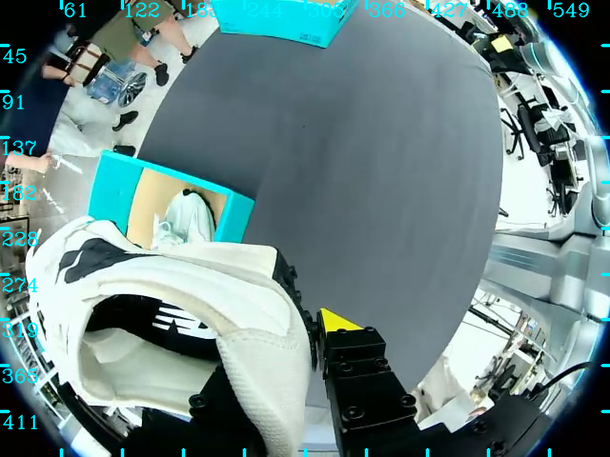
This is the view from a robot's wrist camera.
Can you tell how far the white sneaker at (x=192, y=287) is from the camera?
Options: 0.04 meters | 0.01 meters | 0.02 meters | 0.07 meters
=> 0.07 meters
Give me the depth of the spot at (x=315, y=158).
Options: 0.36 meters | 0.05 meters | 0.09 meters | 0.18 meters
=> 0.36 meters
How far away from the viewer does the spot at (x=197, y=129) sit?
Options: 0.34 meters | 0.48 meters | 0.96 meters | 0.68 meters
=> 0.34 meters
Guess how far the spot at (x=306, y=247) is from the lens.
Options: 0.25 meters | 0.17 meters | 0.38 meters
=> 0.38 meters
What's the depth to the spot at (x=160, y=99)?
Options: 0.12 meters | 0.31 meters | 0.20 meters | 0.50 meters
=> 0.31 meters
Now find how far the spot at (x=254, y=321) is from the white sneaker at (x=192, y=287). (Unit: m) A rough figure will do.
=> 0.03 meters
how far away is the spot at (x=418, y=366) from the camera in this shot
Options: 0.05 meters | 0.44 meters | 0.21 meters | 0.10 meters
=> 0.44 meters
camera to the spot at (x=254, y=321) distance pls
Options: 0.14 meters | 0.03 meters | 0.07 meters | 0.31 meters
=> 0.07 meters
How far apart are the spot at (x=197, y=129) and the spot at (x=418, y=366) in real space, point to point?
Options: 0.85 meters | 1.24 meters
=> 0.85 meters
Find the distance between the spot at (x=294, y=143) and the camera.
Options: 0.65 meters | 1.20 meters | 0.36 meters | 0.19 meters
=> 0.36 meters
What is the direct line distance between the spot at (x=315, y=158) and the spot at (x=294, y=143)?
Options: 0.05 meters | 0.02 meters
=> 0.05 meters
